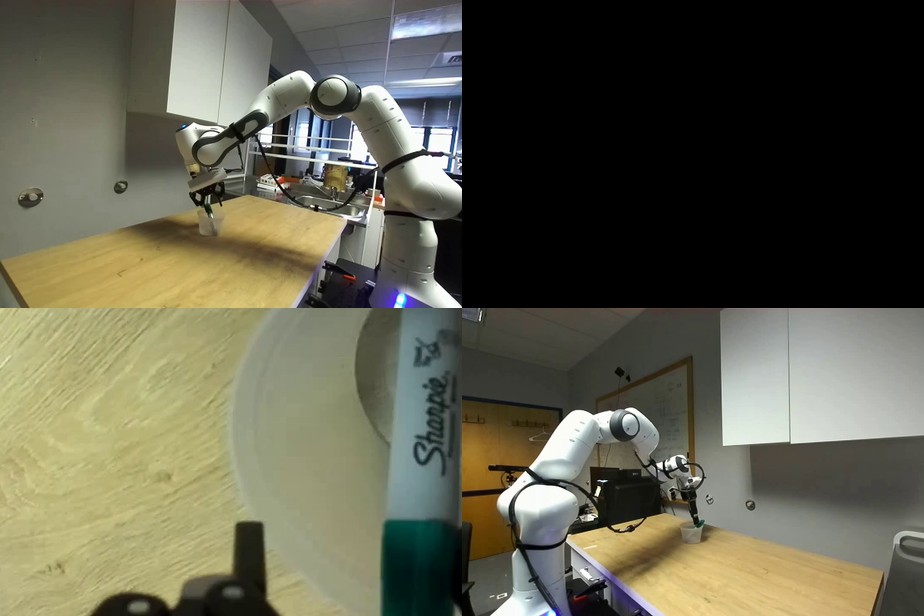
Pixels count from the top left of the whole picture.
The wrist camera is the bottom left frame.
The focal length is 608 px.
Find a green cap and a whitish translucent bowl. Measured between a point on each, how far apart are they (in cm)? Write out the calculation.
Green cap: pixel (418, 592), depth ≈ 16.0 cm
Whitish translucent bowl: pixel (311, 470), depth ≈ 20.0 cm
Gap across the image ≈ 4.1 cm
Depth gap = 20.0 - 16.0 = 4.0 cm
Distance = √(gap across the image² + depth gap²) = √(4.1² + 4.0²) = 5.7 cm
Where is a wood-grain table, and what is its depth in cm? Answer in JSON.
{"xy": [35, 412], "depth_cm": 32.3}
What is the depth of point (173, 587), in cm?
34.4
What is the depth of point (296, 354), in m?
0.191
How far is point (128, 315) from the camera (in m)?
0.267
